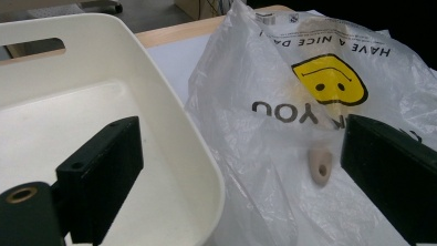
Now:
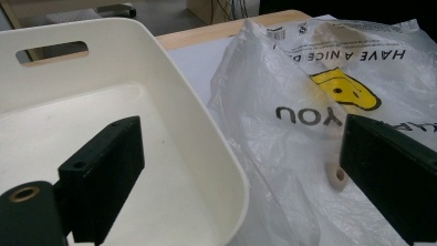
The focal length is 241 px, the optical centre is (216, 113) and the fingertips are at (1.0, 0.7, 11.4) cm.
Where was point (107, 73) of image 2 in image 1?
[86, 71]
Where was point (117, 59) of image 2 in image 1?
[96, 56]
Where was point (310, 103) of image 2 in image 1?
[289, 98]
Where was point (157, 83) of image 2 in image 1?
[138, 81]
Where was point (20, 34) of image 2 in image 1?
out of view
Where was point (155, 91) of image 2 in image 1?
[136, 89]
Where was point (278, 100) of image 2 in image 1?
[256, 93]
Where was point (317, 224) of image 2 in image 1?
[296, 221]
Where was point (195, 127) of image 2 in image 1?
[172, 127]
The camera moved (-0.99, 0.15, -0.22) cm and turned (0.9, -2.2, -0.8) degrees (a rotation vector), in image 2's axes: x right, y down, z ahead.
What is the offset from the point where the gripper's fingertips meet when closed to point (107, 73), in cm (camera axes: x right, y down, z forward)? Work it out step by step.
In image 1: (86, 71)
Lens distortion: small
Without the rotation = (86, 71) rotated by (-0.9, 2.2, 0.8) degrees = (99, 74)
Parallax in x = 99 - 107 = -8 px, too small to triangulate
Depth ≈ 31.3 cm
Right of the camera = (x - centre x) * depth / focal length = (107 - 216) * 31.3 / 241 = -14.2 cm
Down from the camera = (y - centre y) * depth / focal length = (73 - 113) * 31.3 / 241 = -5.2 cm
From the fingertips = (right, down, depth) - fingertips = (-14.2, -5.2, 31.3) - (1.0, 0.7, 11.4) = (-15.2, -5.9, 19.9) cm
Between the fingers? no
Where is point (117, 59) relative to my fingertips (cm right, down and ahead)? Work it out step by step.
In image 1: (96, 56)
Lens distortion: small
Without the rotation = (96, 56) rotated by (-0.9, 2.2, 0.8) degrees = (108, 59)
Parallax in x = 108 - 117 = -9 px, too small to triangulate
Depth ≈ 30.6 cm
Right of the camera = (x - centre x) * depth / focal length = (117 - 216) * 30.6 / 241 = -12.6 cm
Down from the camera = (y - centre y) * depth / focal length = (59 - 113) * 30.6 / 241 = -6.9 cm
From the fingertips = (right, down, depth) - fingertips = (-12.6, -6.9, 30.6) - (1.0, 0.7, 11.4) = (-13.6, -7.6, 19.2) cm
Between the fingers? no
